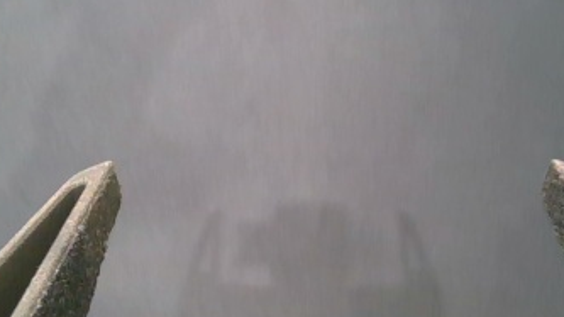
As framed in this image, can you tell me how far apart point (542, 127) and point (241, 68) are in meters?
0.190

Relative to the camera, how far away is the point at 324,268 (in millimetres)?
288

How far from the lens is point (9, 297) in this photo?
8.7cm

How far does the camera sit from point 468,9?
38.9 cm

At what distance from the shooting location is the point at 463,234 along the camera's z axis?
299 millimetres

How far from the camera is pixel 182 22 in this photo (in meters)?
0.380

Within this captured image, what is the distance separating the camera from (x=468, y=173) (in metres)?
0.319

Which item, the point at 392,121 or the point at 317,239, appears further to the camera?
the point at 392,121

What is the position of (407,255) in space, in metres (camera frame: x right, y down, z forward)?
(0.067, 0.052, 0.292)

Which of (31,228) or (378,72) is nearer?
(31,228)

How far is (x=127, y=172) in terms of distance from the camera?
0.318 metres

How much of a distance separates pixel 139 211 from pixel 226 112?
0.265ft

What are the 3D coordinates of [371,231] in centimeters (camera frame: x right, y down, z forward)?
(4.9, 4.0, 30.0)

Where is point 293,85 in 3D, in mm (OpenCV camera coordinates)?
(7, -45, 352)

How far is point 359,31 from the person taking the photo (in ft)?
1.235

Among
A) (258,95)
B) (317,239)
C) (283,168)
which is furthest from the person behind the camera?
(258,95)

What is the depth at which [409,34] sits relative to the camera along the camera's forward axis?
0.376 m

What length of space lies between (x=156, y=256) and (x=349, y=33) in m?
0.196

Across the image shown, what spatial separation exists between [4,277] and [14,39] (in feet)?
1.076

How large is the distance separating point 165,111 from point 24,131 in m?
0.085

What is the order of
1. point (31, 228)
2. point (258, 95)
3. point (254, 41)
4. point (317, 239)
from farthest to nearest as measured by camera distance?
1. point (254, 41)
2. point (258, 95)
3. point (317, 239)
4. point (31, 228)

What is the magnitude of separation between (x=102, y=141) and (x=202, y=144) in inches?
2.35

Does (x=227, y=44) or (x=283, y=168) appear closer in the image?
(x=283, y=168)
